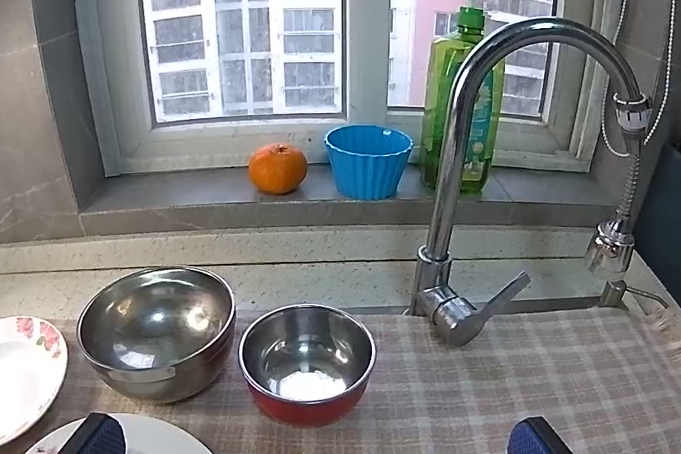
Suppose the orange at column 276, row 167 and the steel bowl at column 157, row 334 traded containers that were each made to measure. Which would end up with spare room, the steel bowl at column 157, row 334 or the orange at column 276, row 167?
Options: the orange | the steel bowl
=> the orange
A tally swapped the sizes of the two items. Which item, the steel bowl at column 157, row 334 or the orange at column 276, row 167, did it record as the small one?
Options: the steel bowl | the orange
=> the steel bowl
Laying a cloth over one half of the frame, right or left, which half leaves the steel bowl at column 157, row 334 uncovered?
Options: right | left
=> right
